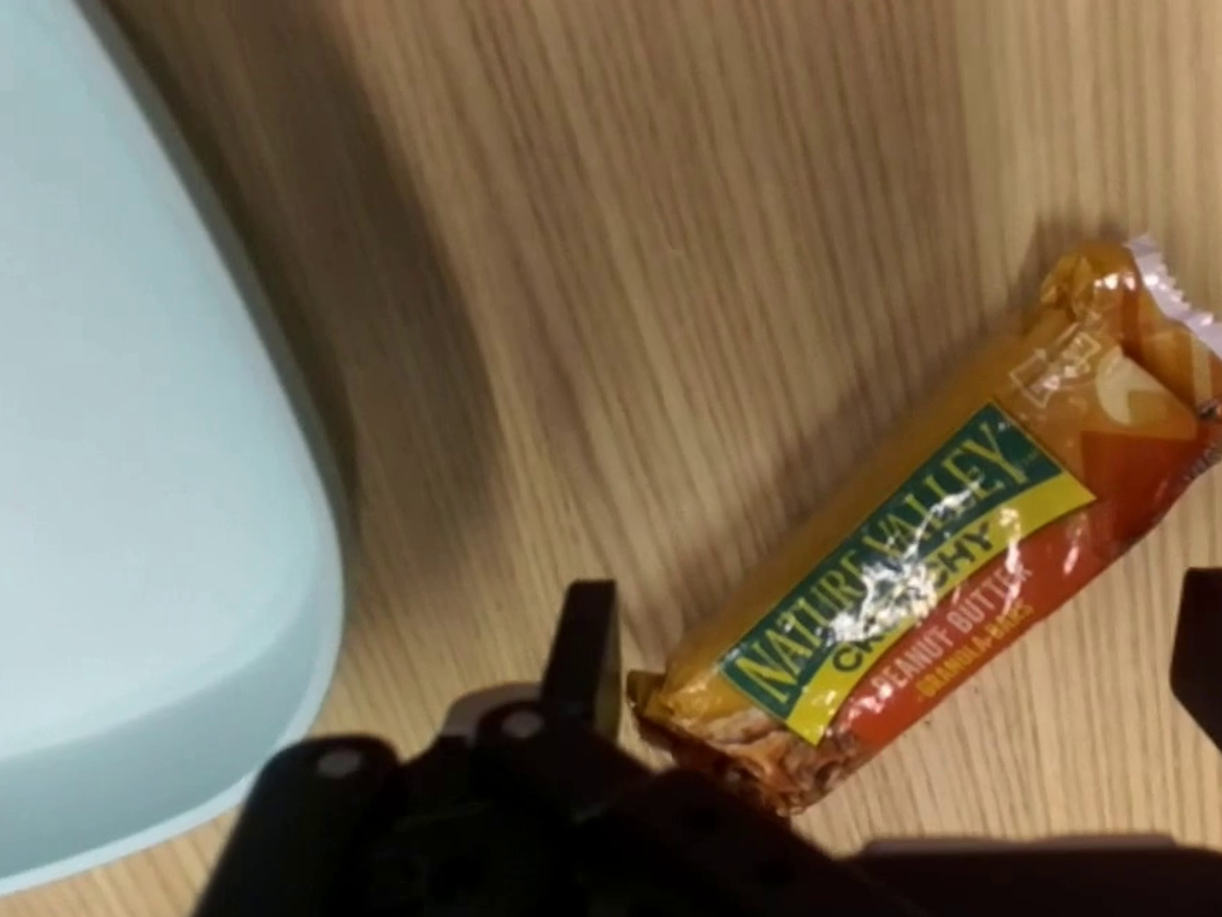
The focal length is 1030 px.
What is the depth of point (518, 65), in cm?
17.1
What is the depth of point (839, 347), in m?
0.186
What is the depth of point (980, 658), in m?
0.182
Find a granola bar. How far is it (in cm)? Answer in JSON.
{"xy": [909, 593], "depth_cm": 17.6}
